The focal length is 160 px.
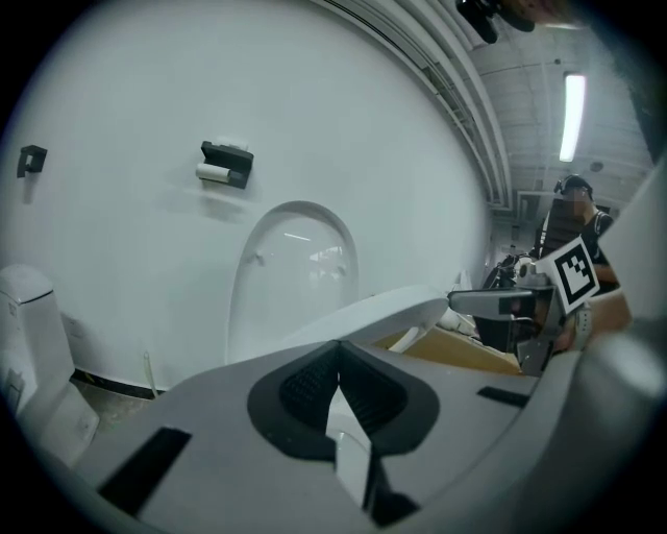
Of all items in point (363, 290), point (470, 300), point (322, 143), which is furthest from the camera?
point (363, 290)

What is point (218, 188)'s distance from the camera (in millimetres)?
432

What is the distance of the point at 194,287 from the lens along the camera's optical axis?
1.462 ft

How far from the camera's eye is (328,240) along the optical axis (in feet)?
1.566

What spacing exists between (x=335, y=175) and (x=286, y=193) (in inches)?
9.41

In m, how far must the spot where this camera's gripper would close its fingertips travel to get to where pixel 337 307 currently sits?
0.400

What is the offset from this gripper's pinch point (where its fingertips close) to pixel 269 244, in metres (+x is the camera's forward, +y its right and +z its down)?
(0.267, -0.175, -0.109)

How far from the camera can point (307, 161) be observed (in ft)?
1.861

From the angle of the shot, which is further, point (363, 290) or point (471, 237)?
point (471, 237)

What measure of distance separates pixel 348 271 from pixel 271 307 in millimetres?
258

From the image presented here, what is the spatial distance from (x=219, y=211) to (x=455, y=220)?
1.955 metres

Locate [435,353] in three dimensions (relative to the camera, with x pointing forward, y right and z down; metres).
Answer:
(0.528, 0.401, 0.350)

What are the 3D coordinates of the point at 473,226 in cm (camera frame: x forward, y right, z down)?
(183.8, 201.9, -58.3)

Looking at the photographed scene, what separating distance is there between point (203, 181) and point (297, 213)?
367 mm

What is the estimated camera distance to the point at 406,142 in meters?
0.837

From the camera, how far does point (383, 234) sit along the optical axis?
855 mm

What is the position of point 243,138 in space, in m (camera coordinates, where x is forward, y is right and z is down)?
(0.426, -0.333, -0.464)

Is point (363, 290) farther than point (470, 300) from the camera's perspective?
Yes

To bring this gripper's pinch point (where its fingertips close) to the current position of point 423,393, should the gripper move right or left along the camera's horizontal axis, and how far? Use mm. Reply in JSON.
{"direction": "right", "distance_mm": 25}

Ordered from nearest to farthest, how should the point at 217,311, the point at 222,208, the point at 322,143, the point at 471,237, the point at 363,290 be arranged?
the point at 222,208 → the point at 217,311 → the point at 322,143 → the point at 363,290 → the point at 471,237

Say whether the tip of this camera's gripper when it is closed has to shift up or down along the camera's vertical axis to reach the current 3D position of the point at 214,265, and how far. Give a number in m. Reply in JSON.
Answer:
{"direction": "up", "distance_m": 0.057}

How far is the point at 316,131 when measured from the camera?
0.551 m

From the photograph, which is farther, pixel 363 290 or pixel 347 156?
pixel 363 290

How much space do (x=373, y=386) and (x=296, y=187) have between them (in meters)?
0.647

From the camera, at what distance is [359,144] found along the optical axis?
665 millimetres

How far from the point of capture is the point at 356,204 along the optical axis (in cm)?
72.9

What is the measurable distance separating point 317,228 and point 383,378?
431 mm
